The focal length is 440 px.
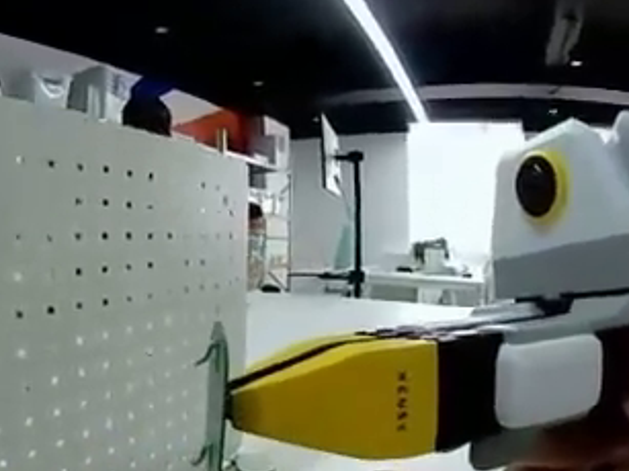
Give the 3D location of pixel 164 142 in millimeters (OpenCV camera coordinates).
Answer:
(-130, -86, 366)

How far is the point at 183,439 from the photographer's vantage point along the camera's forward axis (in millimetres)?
394

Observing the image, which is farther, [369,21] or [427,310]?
[369,21]

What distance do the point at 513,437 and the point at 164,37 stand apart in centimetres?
374.8

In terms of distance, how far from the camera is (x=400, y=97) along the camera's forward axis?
5.114m

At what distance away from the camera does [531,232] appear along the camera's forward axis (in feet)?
0.515

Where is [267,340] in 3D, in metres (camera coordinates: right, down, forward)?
(-0.121, 0.280, 1.131)

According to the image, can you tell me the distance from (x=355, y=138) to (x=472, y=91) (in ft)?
5.724

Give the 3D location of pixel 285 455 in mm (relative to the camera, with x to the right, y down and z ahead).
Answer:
(-25, 284, 515)

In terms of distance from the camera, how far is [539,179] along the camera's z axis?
150 millimetres

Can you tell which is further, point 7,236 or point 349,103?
point 349,103

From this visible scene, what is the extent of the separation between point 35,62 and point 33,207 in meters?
3.137

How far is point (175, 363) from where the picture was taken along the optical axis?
380mm

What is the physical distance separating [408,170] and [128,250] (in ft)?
17.902

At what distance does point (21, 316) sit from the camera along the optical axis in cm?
23.0

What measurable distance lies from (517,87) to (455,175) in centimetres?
142.4

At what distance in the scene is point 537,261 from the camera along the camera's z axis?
0.154m

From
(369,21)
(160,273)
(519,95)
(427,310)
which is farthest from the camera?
(519,95)

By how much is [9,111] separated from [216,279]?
0.905ft

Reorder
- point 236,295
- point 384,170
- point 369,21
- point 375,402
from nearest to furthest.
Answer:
point 375,402
point 236,295
point 369,21
point 384,170

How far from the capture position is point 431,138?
552.0cm

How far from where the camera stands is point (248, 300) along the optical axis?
1.844 meters
